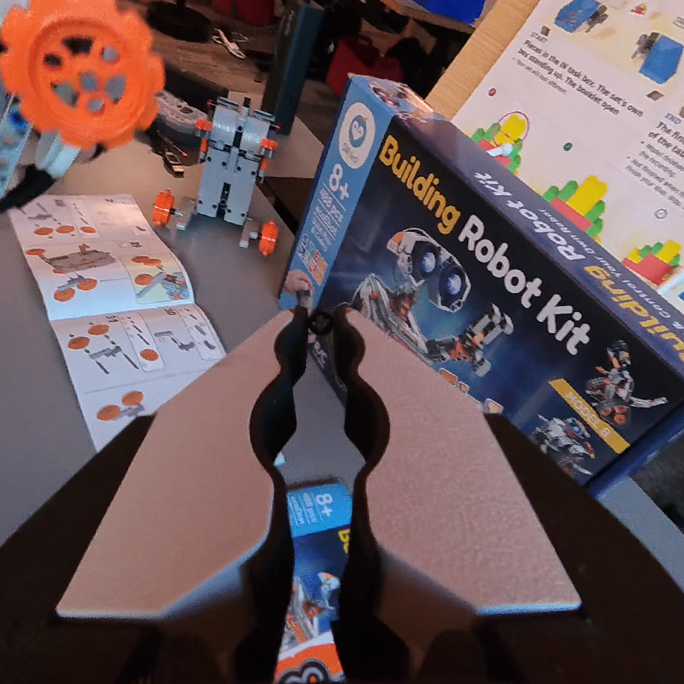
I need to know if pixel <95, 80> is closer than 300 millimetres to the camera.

yep

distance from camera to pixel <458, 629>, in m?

That's 0.063 metres.

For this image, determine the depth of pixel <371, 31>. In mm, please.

I'd say 3655 millimetres.

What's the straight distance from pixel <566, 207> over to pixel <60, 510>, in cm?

40.9 centimetres or so.

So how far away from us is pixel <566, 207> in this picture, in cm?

That's 40.5 centimetres.

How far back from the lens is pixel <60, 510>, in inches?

3.0 inches from the camera.

